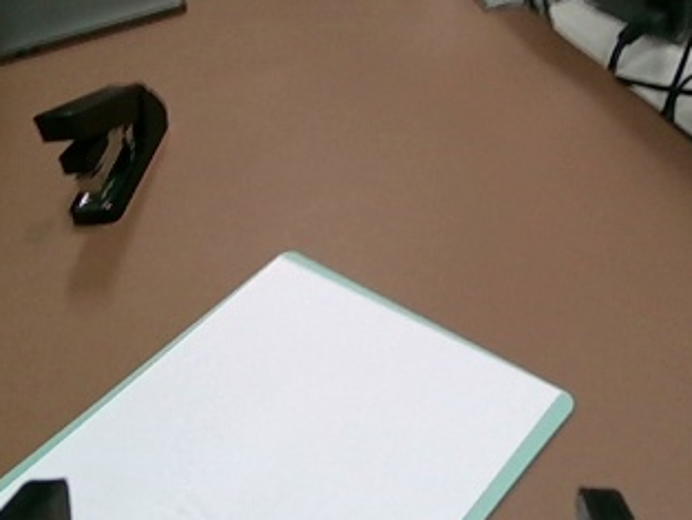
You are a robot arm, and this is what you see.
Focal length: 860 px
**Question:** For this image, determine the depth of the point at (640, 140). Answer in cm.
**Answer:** Depth: 59.0 centimeters.

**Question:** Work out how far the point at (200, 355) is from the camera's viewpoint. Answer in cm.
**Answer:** 51.4 centimeters, roughly.

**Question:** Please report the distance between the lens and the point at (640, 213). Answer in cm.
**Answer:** Maybe 53.3 centimeters.

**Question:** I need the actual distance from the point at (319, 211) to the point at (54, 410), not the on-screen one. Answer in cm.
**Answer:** Estimated: 21.2 centimeters.

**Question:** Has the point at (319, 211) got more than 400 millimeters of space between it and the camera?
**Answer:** yes

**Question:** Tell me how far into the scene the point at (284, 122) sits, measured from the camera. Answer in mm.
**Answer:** I'd say 694 millimeters.

